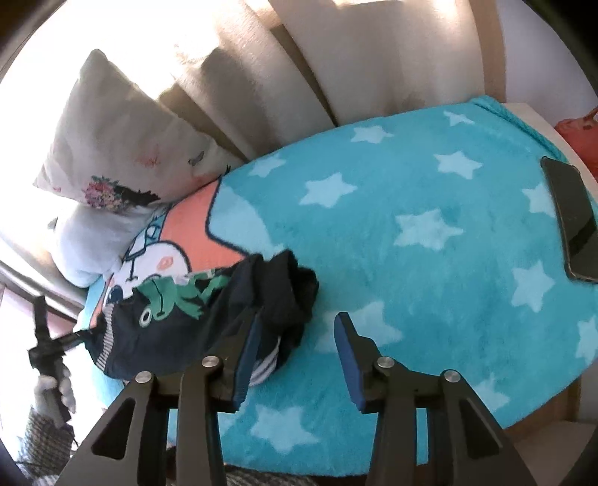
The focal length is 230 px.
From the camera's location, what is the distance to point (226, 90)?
25.2cm

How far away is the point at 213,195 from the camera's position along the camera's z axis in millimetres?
338

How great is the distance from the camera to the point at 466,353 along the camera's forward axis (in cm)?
12.4

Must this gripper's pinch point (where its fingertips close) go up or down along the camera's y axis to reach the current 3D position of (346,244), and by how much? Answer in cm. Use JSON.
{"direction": "up", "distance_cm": 4.8}

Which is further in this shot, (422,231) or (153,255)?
(153,255)

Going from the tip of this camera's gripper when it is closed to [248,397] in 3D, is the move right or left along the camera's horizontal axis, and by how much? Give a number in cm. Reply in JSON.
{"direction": "left", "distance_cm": 4.3}

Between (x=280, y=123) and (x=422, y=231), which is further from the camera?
(x=280, y=123)

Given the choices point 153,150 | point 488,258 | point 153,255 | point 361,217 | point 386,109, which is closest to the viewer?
point 488,258

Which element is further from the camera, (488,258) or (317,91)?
(317,91)

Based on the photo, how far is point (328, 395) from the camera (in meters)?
0.152

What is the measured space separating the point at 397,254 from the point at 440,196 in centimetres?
8.0

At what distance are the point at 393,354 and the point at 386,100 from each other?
1.190 feet

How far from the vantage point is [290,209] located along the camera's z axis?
259mm

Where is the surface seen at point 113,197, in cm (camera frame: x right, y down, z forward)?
(-31.3, -10.2, 29.4)

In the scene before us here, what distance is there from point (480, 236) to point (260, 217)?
0.241 metres

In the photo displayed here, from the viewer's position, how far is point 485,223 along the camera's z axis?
0.158m

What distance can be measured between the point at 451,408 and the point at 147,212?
51.4cm

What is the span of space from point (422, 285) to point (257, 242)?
179 mm

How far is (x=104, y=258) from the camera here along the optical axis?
388mm

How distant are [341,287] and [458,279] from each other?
0.330ft

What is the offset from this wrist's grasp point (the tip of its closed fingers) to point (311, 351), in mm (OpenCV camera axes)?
(12, 40, 45)

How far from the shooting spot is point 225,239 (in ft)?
0.931

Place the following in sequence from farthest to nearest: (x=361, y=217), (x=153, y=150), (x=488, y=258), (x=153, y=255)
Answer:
1. (x=153, y=255)
2. (x=153, y=150)
3. (x=361, y=217)
4. (x=488, y=258)

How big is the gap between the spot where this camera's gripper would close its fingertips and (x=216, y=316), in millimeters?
83

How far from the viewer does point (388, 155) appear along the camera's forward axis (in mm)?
236

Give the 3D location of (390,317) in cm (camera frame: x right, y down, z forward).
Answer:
(7.3, 4.6, 16.1)

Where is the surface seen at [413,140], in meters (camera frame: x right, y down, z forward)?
(0.146, -0.144, 0.232)
